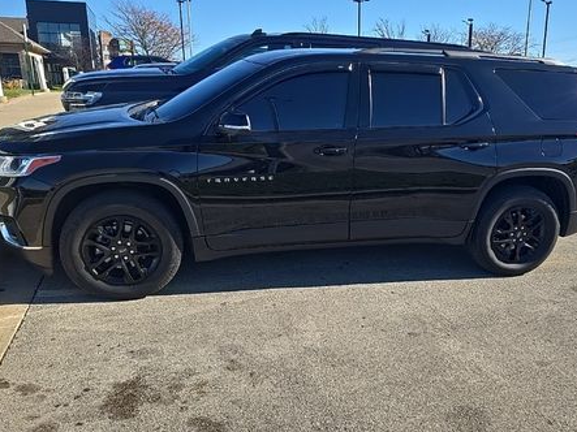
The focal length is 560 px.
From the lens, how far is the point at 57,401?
3001 mm

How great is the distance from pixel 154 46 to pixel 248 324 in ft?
200

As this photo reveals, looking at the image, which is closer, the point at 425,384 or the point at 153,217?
the point at 425,384

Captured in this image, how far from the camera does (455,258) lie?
17.0 feet

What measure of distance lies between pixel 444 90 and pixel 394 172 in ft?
2.70

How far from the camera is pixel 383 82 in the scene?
4.39 metres

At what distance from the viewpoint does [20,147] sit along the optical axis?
404cm

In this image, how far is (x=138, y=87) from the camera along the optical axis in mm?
7357

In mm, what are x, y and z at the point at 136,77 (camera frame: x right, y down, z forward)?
(-1978, -1807, 7475)

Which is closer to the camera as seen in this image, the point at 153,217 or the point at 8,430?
the point at 8,430

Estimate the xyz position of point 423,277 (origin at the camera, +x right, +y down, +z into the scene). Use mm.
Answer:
(1154, 527, 4676)

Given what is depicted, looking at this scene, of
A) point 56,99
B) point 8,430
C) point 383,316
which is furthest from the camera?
point 56,99

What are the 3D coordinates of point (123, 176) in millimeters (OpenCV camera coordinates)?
(-1146, -275, 3976)

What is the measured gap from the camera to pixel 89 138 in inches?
157

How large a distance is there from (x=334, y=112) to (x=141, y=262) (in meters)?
1.83

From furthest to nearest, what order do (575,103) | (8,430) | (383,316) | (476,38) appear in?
(476,38), (575,103), (383,316), (8,430)

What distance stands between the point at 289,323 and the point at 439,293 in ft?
4.29

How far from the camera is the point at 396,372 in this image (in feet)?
10.6

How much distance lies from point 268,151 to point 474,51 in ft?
7.84

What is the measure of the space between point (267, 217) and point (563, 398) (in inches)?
91.6

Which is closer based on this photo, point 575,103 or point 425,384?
point 425,384

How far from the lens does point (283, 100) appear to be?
421cm

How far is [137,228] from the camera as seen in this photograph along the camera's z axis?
4144 mm
